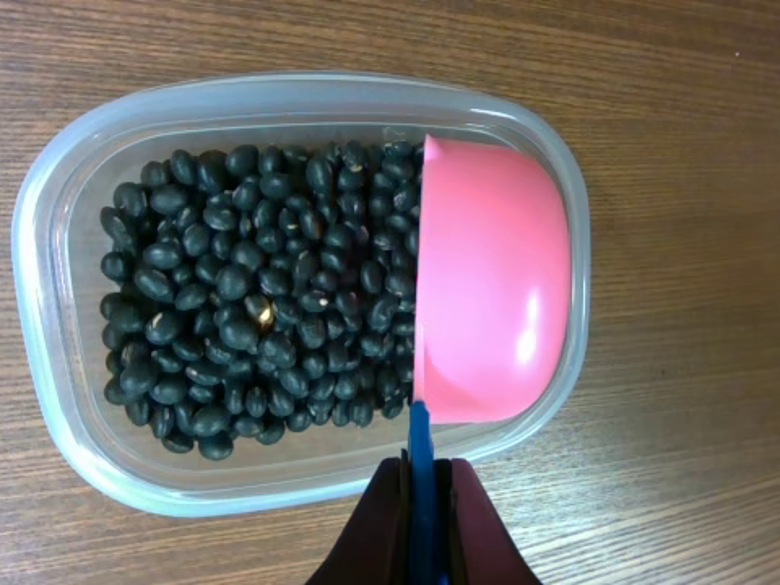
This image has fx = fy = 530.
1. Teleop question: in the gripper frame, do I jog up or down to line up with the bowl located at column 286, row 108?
It's up in the gripper's frame.
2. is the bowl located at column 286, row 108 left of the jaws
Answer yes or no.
Yes.
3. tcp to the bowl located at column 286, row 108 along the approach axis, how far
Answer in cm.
7.1 cm from the fingertips.
